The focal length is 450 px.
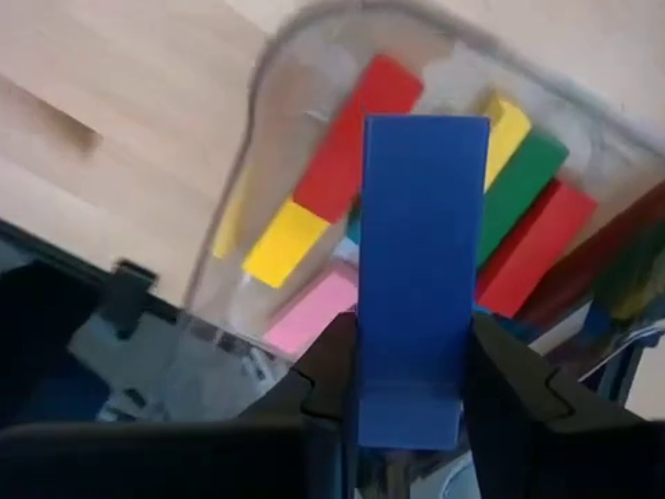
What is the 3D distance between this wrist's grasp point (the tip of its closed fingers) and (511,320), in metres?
0.185

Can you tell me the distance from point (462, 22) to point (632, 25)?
7.2cm

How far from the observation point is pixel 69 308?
312 millimetres

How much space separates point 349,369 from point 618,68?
0.199 meters

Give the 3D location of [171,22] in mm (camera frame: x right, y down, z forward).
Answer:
(-72, -102, 207)

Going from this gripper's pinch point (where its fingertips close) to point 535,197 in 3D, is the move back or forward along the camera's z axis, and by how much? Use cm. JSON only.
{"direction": "forward", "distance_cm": 10.7}

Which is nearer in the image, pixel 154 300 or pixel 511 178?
pixel 511 178

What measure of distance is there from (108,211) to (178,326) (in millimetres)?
93

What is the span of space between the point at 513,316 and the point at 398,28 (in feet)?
0.577

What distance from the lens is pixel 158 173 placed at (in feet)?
0.833

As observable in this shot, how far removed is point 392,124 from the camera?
0.085m

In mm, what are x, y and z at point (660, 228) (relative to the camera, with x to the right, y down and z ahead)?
(166, -11, 213)

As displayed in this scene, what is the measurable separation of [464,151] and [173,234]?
227 mm

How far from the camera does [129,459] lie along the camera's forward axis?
0.038m

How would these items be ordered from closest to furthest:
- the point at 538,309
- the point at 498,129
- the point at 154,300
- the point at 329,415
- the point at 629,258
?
the point at 329,415 < the point at 498,129 < the point at 629,258 < the point at 538,309 < the point at 154,300

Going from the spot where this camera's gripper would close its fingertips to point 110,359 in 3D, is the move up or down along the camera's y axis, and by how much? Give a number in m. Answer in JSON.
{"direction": "down", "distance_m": 0.059}

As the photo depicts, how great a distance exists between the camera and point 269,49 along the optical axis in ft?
0.683

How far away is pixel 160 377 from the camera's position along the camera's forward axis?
13.39 inches

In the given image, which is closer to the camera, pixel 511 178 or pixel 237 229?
pixel 511 178

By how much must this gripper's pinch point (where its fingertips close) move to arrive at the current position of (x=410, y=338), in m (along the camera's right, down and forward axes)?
(-0.002, -0.001, -0.015)

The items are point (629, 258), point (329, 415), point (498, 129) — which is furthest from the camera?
point (629, 258)

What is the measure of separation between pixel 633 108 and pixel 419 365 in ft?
0.611

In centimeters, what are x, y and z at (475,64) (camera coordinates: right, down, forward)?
(6.5, -8.4, 19.9)

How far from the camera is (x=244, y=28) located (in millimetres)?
204

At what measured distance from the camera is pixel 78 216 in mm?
278

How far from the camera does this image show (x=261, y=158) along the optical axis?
0.241m

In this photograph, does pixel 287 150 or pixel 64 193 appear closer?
pixel 287 150
